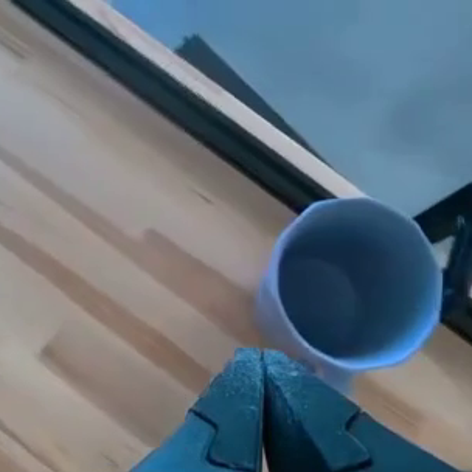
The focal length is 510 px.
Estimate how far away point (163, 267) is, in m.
0.34
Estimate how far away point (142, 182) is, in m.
0.35
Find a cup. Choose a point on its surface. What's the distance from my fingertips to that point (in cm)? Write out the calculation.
Where the fingertips would meet: at (266, 367), depth ≈ 10.9 cm
Cup: at (356, 297), depth ≈ 33.0 cm
Forward = object depth - fingertip depth = 33.0 - 10.9 = 22.1 cm
Right of the fingertips ≈ 8.0 cm
Down from the fingertips ≈ -0.8 cm
Straight-line distance = √(forward² + right² + down²) = √(22.1² + 8.0² + (-0.8)²) = 23.5 cm
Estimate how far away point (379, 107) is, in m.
1.28
